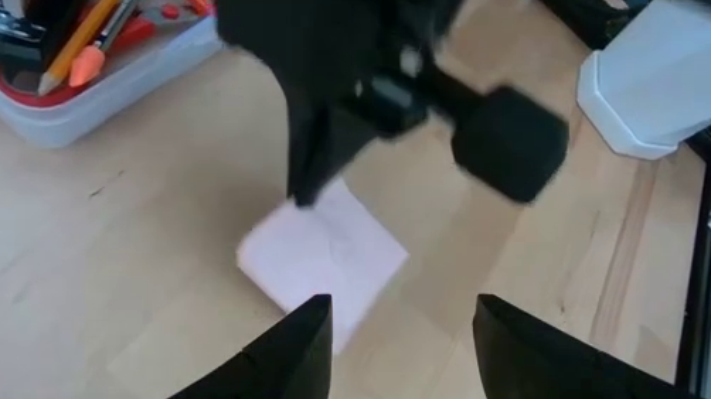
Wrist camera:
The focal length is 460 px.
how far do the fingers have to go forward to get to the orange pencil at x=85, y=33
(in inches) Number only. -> 6.6
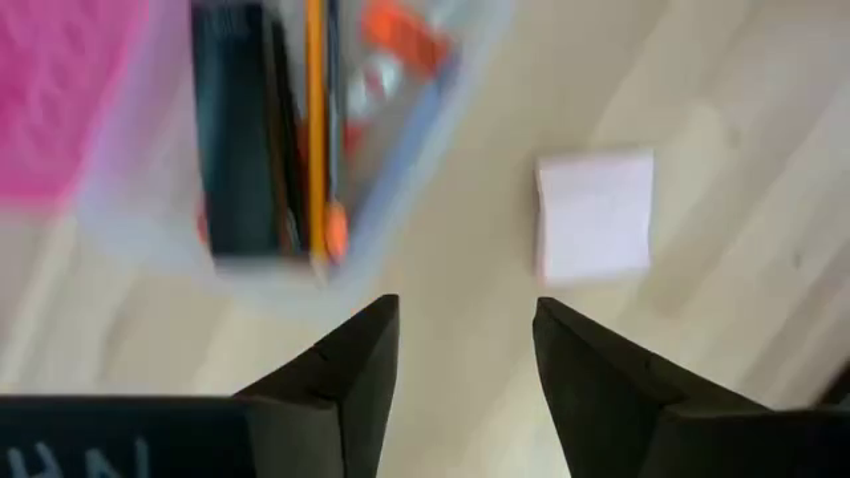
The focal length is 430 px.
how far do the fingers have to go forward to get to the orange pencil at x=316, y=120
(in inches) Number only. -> 4.9
